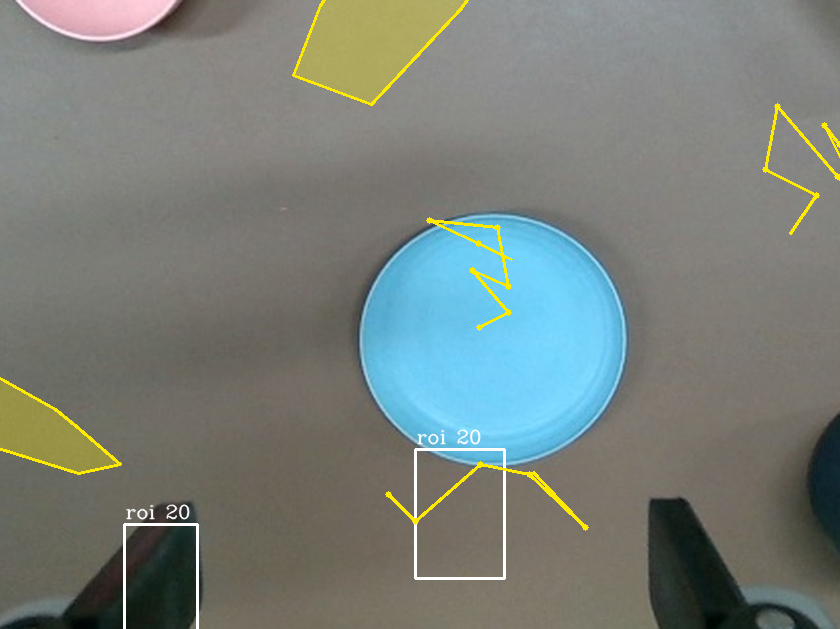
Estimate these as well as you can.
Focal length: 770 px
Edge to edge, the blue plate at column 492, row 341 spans 8.1 inches.
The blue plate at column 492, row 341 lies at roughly 23.4 inches from the camera.
